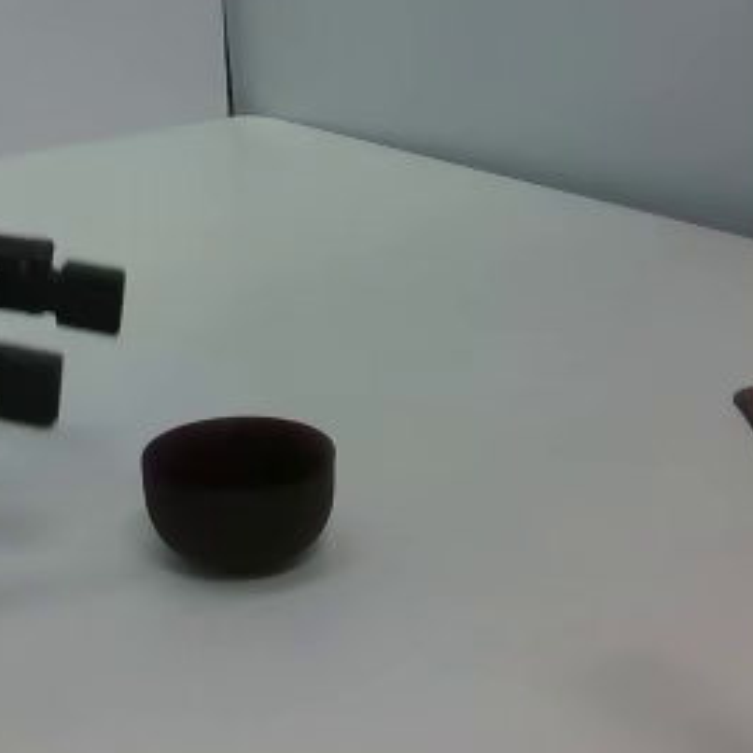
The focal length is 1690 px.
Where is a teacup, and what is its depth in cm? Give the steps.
Pixel: (242, 491)
Edges: (144, 498), (331, 498)
Span in the image = 331 - 144 = 187 px
True span: about 4.8 cm
Distance from the camera = focal length * true span / span in the image = 1690 * 4.8 / 187 = 43.4 cm
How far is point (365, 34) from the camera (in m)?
0.886
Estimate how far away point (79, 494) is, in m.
0.494
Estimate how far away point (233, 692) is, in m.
0.384
